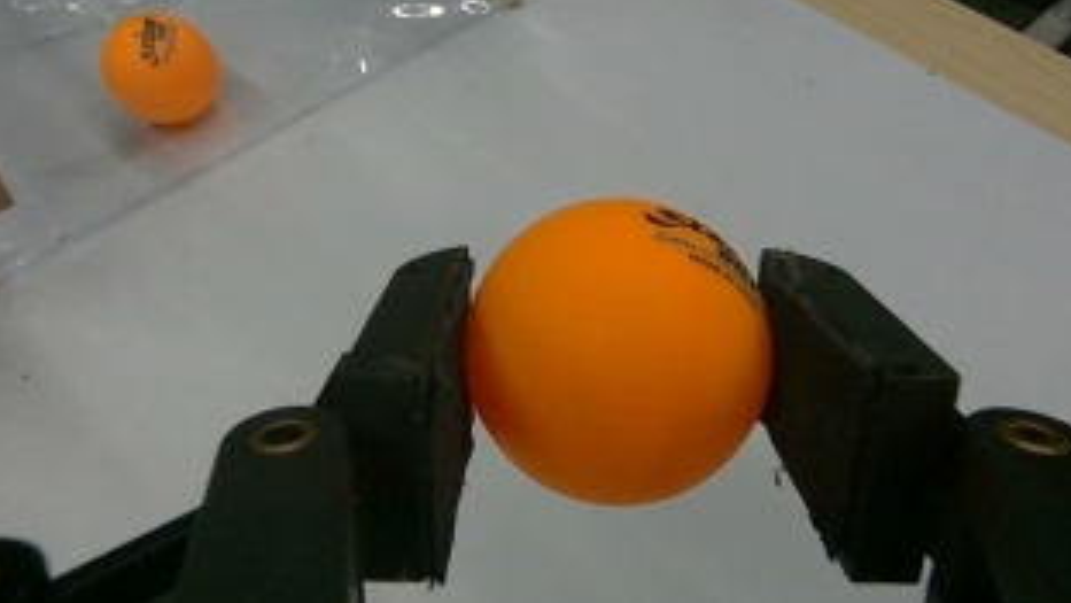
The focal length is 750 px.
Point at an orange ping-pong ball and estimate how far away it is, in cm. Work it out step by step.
Pixel: (618, 346)
Endpoints: (618, 201), (618, 504)
Apparent size = 504 - 201 = 303 px
Physical size ≈ 3.4 cm
Depth = focal length · physical size / apparent size = 750 · 3.4 / 303 = 8.4 cm
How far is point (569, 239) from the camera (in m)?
0.083
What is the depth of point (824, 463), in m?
0.077
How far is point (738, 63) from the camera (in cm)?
33.6
